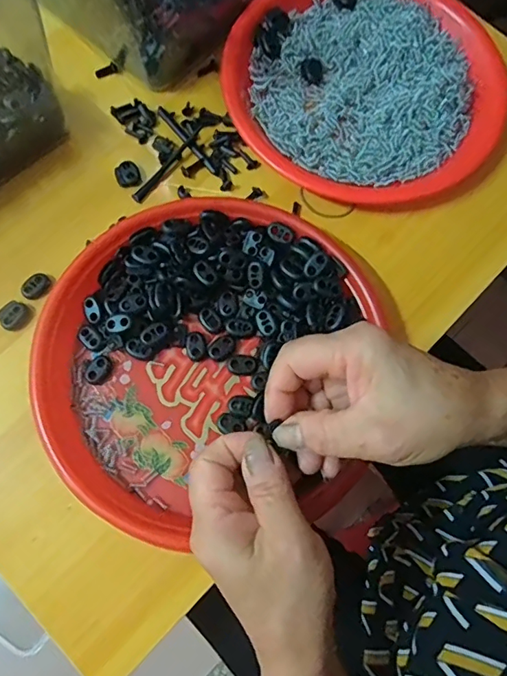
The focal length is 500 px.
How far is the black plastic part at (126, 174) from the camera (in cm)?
39.4
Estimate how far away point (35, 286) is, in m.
0.363
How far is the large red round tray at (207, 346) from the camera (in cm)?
34.6
